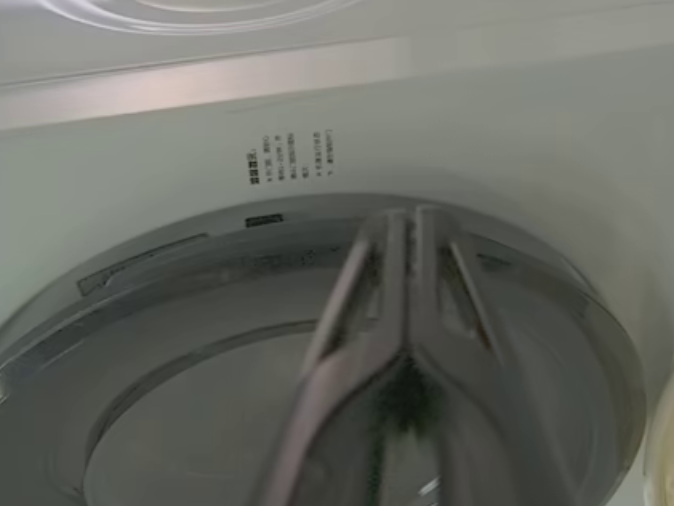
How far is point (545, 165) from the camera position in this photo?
1.534 feet

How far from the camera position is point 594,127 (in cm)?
45.5

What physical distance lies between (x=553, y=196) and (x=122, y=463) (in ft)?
1.144

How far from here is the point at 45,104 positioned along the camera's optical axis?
0.410m

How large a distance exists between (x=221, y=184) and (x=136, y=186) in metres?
0.045

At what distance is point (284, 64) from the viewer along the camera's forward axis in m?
0.420

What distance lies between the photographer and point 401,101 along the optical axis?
422mm

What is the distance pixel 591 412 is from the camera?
56.2cm

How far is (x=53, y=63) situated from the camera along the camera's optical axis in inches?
16.80

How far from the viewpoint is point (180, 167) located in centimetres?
43.2

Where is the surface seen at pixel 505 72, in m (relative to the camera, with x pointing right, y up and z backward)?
(0.092, 0.099, -0.421)

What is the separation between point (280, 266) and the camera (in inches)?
17.37

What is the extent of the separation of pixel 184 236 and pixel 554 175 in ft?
0.726

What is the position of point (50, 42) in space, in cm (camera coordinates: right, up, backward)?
(-16.2, 11.9, -44.6)

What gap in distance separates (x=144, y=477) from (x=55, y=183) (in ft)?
0.879

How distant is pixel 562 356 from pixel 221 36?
29.2cm

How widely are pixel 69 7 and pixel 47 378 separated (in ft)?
0.703

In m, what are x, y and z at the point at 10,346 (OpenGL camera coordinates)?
(-0.182, -0.050, -0.472)
